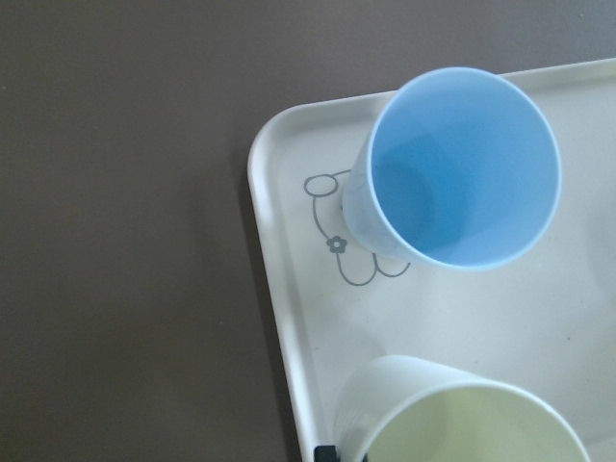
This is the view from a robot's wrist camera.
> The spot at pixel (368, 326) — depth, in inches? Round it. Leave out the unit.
10
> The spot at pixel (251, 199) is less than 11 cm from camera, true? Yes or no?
no
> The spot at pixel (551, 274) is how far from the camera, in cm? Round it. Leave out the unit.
26
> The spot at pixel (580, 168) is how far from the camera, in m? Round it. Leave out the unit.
0.27
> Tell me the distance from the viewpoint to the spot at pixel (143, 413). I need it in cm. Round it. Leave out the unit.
22
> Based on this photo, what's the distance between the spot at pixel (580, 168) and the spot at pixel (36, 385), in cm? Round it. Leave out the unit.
33
